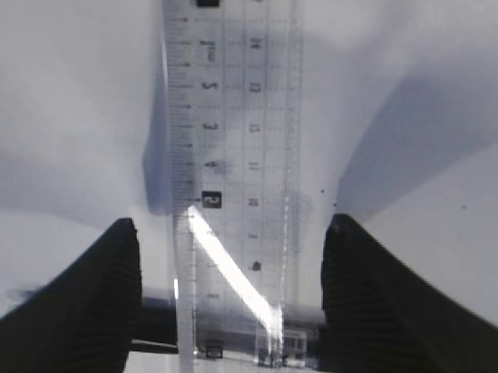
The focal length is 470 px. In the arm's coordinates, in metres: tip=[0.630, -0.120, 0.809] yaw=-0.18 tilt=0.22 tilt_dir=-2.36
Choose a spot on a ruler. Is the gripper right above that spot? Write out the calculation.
Ruler: pixel (230, 103)
Where the gripper would land: (230, 208)
Offset right in the picture ≈ -0.001 m
Offset up in the picture ≈ 0.031 m
Picture right, in the arm's axes = (cos(yaw), sin(yaw)) = (cos(-0.18), sin(-0.18)) = (0.984, -0.179)
Picture up, in the arm's axes = (-sin(yaw), cos(yaw)) = (0.179, 0.984)
Move = offset right × picture right + offset up × picture up = -0.001 × (0.984, -0.179) + 0.031 × (0.179, 0.984) = (0.005, 0.031) m
New position = tip + move = (0.630, -0.120) + (0.005, 0.031) = (0.635, -0.089) m
Length of the move = √(0.005² + 0.031²) = 0.031 m
Lined up (within 0.02 m)? 0.031 ≥ 0.02, so no
